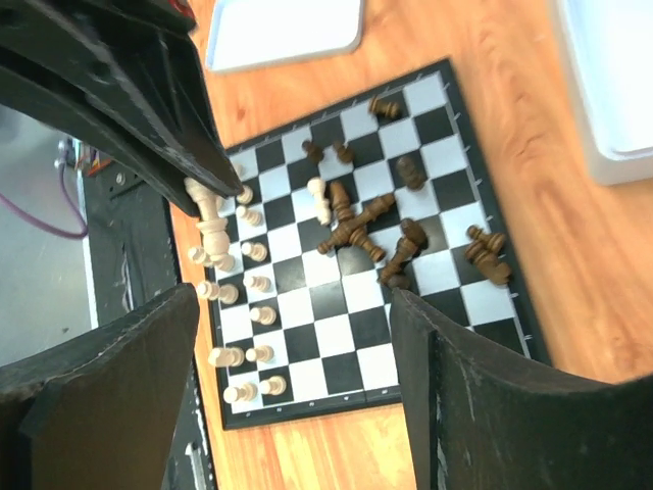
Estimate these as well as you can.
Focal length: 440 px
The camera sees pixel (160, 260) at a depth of 0.489 m.
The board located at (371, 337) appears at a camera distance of 0.368 m.
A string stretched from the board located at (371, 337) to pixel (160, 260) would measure 0.262 m.
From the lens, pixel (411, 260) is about 0.370 m away.
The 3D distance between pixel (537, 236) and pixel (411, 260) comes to 0.100 m.
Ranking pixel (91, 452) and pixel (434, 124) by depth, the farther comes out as pixel (434, 124).
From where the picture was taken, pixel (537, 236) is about 0.354 m away.
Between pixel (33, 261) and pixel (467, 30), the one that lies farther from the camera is pixel (33, 261).
